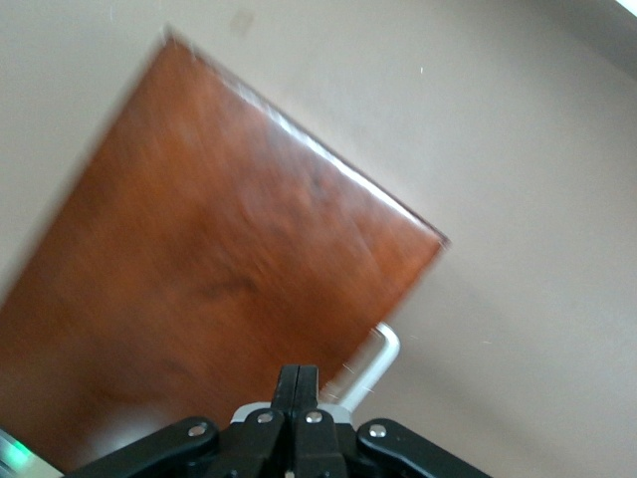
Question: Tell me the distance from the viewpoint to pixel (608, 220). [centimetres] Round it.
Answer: Approximately 47 cm.

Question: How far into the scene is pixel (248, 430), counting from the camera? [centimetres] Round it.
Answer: Approximately 11 cm.

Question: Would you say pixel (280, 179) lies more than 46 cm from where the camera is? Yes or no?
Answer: no

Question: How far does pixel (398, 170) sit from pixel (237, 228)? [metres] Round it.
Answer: Close to 0.26 m.

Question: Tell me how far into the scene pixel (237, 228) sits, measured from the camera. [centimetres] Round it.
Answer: The depth is 29 cm.

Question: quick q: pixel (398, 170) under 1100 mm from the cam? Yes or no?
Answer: yes

